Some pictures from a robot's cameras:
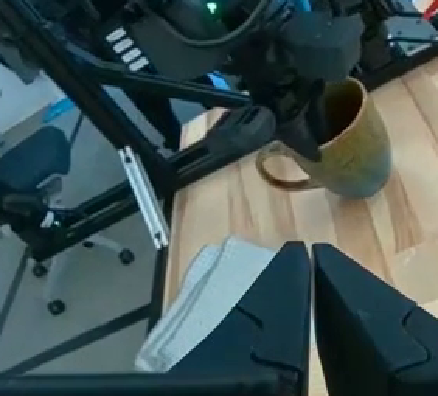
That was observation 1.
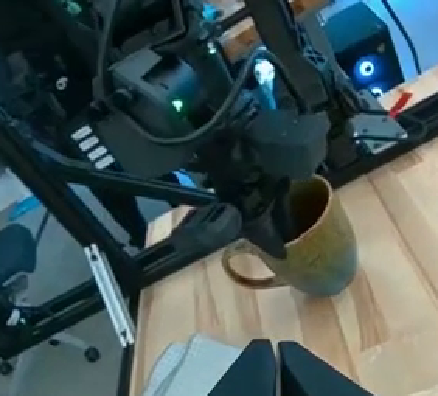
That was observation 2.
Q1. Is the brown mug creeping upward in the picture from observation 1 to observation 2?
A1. no

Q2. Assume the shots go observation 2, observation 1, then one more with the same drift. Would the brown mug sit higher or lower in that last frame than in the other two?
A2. higher

